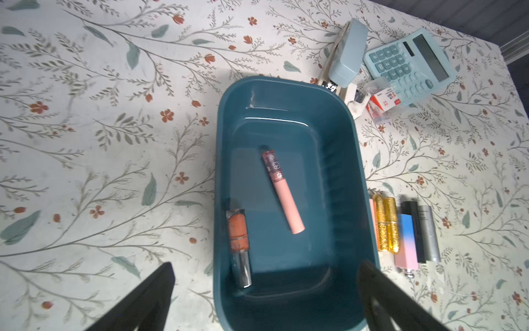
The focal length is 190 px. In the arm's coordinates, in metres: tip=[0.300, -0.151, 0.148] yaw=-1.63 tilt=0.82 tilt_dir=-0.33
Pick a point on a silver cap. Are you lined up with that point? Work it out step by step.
Silver cap: pixel (239, 241)
Where the gripper would land if lowered vertically: (236, 249)
Gap right in the image ≈ 0.004 m
Gap up in the image ≈ 0.007 m
Image right, in the arm's axes = (cos(yaw), sin(yaw)) = (cos(-1.63), sin(-1.63)) = (-0.059, -0.998)
Image up, in the arm's axes = (-sin(yaw), cos(yaw)) = (0.998, -0.059)
Move = gap right × image right + gap up × image up = 0.004 × (-0.059, -0.998) + 0.007 × (0.998, -0.059) = (0.007, -0.004) m
New position = tip + move = (0.300, -0.151) + (0.007, -0.004) = (0.307, -0.155) m
Length of the move = √(0.007² + (-0.004)²) = 0.008 m
Lined up (within 0.02 m)? 0.008 < 0.02, so yes
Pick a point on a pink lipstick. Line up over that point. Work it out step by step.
Pink lipstick: pixel (282, 191)
Where the gripper would land if lowered vertically: (236, 249)
Gap right in the image ≈ 0.057 m
Gap up in the image ≈ 0.060 m
Image right, in the arm's axes = (cos(yaw), sin(yaw)) = (cos(-1.63), sin(-1.63)) = (-0.059, -0.998)
Image up, in the arm's axes = (-sin(yaw), cos(yaw)) = (0.998, -0.059)
Move = gap right × image right + gap up × image up = 0.057 × (-0.059, -0.998) + 0.060 × (0.998, -0.059) = (0.057, -0.060) m
New position = tip + move = (0.300, -0.151) + (0.057, -0.060) = (0.357, -0.211) m
Length of the move = √(0.057² + (-0.060)²) = 0.083 m
Lined up already (within 0.02 m)? 0.083 ≥ 0.02, so no
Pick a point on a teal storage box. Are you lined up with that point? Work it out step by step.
Teal storage box: pixel (315, 171)
Where the gripper would land if lowered vertically: (236, 249)
Gap right in the image ≈ 0.113 m
Gap up in the image ≈ 0.091 m
Image right, in the arm's axes = (cos(yaw), sin(yaw)) = (cos(-1.63), sin(-1.63)) = (-0.059, -0.998)
Image up, in the arm's axes = (-sin(yaw), cos(yaw)) = (0.998, -0.059)
Move = gap right × image right + gap up × image up = 0.113 × (-0.059, -0.998) + 0.091 × (0.998, -0.059) = (0.084, -0.118) m
New position = tip + move = (0.300, -0.151) + (0.084, -0.118) = (0.384, -0.269) m
Length of the move = √(0.084² + (-0.118)²) = 0.145 m
Lined up (within 0.02 m)? 0.145 ≥ 0.02, so no
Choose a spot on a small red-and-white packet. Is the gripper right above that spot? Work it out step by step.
Small red-and-white packet: pixel (383, 100)
Where the gripper would land if lowered vertically: (236, 249)
Gap right in the image ≈ 0.239 m
Gap up in the image ≈ 0.210 m
Image right, in the arm's axes = (cos(yaw), sin(yaw)) = (cos(-1.63), sin(-1.63)) = (-0.059, -0.998)
Image up, in the arm's axes = (-sin(yaw), cos(yaw)) = (0.998, -0.059)
Move = gap right × image right + gap up × image up = 0.239 × (-0.059, -0.998) + 0.210 × (0.998, -0.059) = (0.195, -0.251) m
New position = tip + move = (0.300, -0.151) + (0.195, -0.251) = (0.495, -0.402) m
Length of the move = √(0.195² + (-0.251)²) = 0.318 m
Lined up (within 0.02 m)? 0.318 ≥ 0.02, so no
